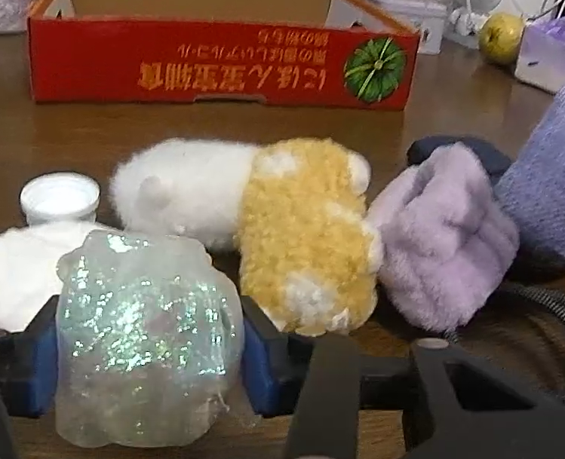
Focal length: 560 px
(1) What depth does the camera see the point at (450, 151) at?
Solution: 0.256 m
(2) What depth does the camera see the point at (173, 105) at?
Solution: 0.438 m
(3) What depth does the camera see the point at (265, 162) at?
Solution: 0.251 m
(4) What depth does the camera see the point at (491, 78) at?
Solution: 0.655 m
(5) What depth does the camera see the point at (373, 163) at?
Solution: 0.395 m
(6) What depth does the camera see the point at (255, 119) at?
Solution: 0.437 m
